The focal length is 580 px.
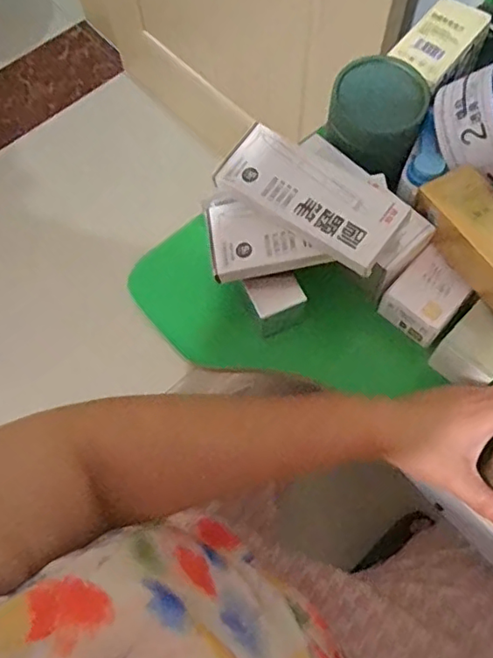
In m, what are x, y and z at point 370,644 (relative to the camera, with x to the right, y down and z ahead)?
(0.118, 0.301, 0.554)

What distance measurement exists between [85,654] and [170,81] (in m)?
1.498

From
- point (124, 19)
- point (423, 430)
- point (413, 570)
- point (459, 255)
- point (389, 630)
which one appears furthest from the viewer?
point (124, 19)

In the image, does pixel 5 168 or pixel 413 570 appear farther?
pixel 5 168

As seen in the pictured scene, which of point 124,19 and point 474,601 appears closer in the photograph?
point 474,601

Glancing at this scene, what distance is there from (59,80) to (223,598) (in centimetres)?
141.9

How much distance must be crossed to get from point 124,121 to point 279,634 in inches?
56.80

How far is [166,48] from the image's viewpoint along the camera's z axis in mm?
1404

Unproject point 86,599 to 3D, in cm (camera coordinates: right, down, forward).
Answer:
(-8.0, 13.5, 29.0)

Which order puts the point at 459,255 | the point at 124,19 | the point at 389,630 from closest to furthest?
the point at 459,255, the point at 389,630, the point at 124,19

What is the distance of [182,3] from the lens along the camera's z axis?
134.9cm

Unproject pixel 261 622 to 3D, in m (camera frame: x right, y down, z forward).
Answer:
(0.011, 0.216, 0.427)

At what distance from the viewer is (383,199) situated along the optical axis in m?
0.458

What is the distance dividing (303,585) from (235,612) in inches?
7.47

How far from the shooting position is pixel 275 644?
417 millimetres

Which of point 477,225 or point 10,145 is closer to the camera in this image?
point 477,225

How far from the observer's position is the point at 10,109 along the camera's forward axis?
1478mm

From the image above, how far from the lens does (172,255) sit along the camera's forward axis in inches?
20.97

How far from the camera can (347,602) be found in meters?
0.589

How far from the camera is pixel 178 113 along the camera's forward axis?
5.383 feet

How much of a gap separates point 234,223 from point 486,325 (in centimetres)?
22.1

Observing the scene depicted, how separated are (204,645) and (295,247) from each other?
29.1 cm

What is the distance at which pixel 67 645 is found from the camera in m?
0.267
